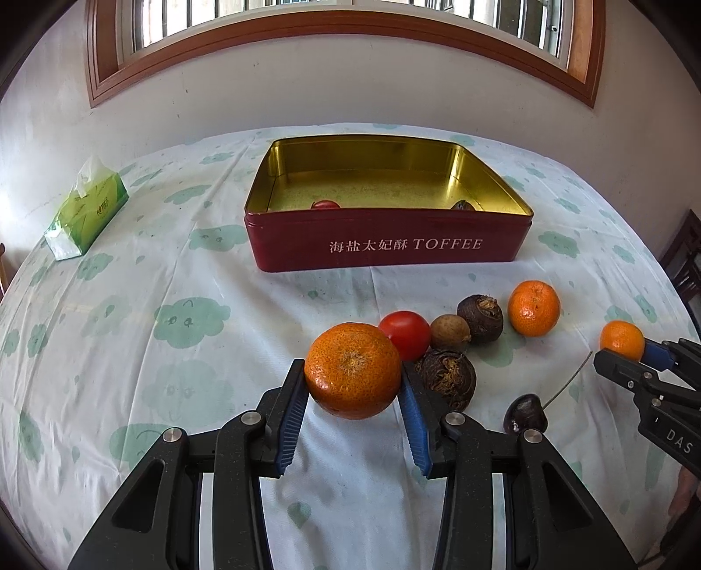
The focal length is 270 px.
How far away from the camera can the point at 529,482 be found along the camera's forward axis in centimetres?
4.6

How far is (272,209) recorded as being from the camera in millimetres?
256

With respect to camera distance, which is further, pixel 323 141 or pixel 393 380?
pixel 323 141

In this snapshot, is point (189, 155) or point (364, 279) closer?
point (364, 279)

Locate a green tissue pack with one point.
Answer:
[86, 213]

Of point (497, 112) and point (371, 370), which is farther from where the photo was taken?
point (497, 112)

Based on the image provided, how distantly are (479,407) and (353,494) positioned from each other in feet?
0.282

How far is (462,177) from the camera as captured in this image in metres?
0.306

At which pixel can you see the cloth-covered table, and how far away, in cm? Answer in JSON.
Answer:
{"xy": [175, 315], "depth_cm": 17.0}

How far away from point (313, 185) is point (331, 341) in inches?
9.28

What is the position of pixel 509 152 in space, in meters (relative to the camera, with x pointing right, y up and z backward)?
(0.343, 0.316, -0.453)

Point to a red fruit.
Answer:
(324,204)

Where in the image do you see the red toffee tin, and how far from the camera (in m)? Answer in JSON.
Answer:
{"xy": [394, 239], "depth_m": 0.187}

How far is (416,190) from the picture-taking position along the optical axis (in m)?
0.291

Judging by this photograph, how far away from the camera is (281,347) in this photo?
0.521ft

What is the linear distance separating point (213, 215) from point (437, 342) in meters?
0.251

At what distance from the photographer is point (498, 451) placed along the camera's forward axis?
64mm

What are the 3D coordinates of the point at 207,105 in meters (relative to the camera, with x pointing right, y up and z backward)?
(-0.370, 0.488, -0.482)

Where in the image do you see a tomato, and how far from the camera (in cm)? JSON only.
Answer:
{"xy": [405, 334], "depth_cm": 14.0}

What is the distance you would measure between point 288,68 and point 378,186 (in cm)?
46.9

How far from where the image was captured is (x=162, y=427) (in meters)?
0.118

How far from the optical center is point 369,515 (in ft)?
0.323

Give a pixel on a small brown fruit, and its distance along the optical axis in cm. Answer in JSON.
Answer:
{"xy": [450, 333], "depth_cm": 14.6}
